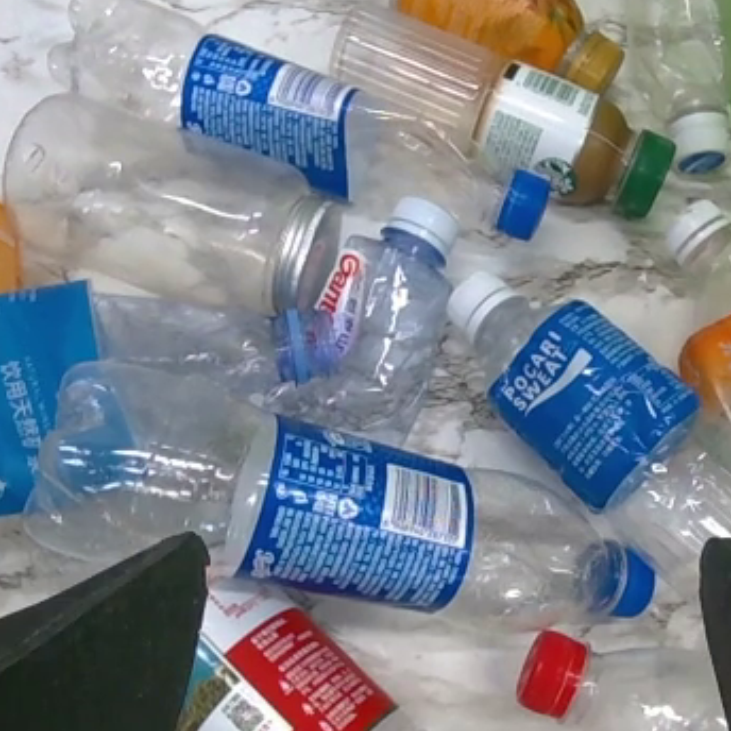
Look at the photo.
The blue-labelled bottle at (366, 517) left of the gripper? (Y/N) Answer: Y
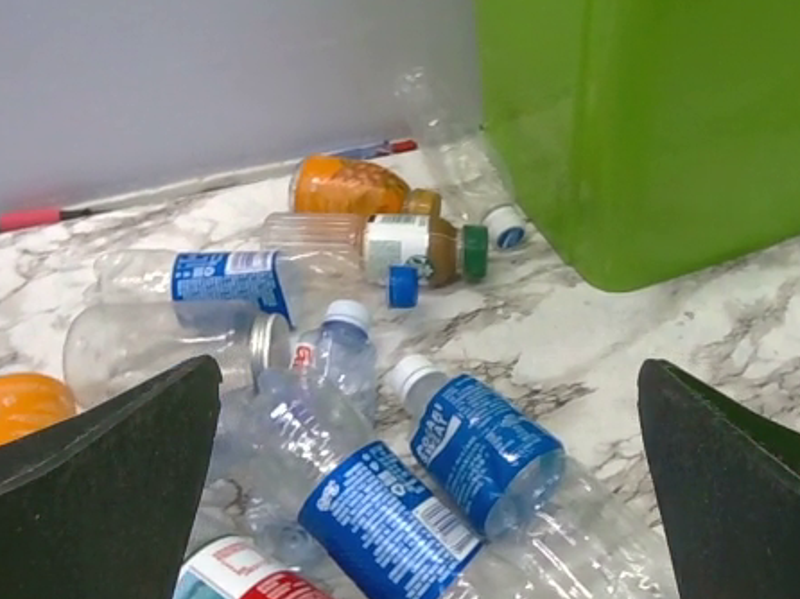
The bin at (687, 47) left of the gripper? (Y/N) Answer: N
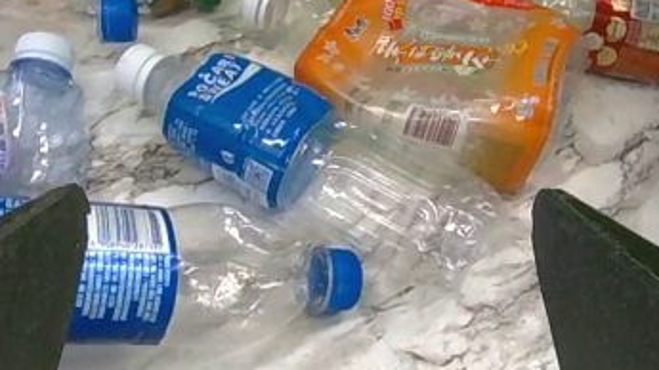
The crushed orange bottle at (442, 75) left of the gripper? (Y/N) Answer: N
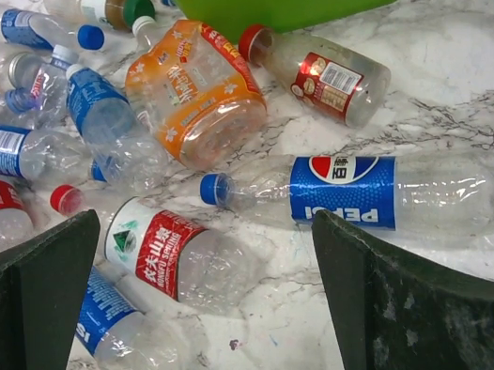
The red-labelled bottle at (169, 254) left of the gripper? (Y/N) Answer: Y
